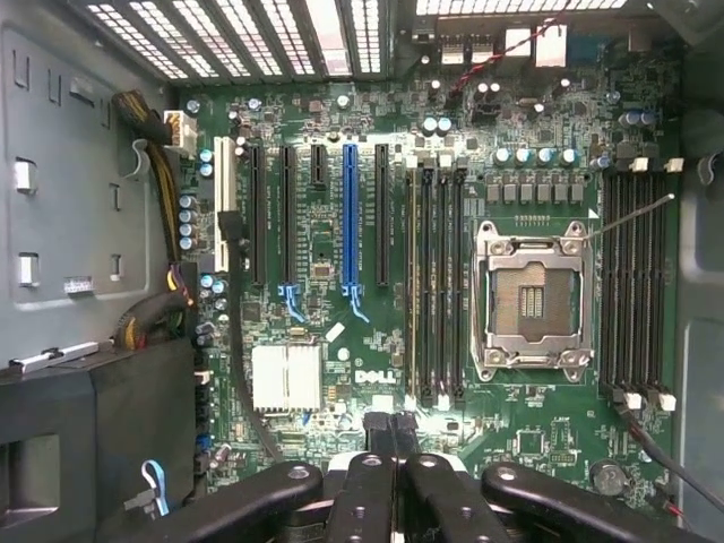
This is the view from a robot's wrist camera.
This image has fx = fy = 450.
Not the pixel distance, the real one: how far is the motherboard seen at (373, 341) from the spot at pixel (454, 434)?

3.2 inches

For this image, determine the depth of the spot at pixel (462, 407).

11.1 inches

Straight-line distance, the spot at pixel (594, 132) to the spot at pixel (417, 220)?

4.9 inches

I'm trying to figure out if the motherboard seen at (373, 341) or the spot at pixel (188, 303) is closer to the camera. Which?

the spot at pixel (188, 303)

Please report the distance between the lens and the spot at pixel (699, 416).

10.4 inches

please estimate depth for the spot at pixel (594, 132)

11.0 inches

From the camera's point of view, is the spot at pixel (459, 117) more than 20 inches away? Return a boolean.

false

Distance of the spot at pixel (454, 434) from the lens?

11.5 inches

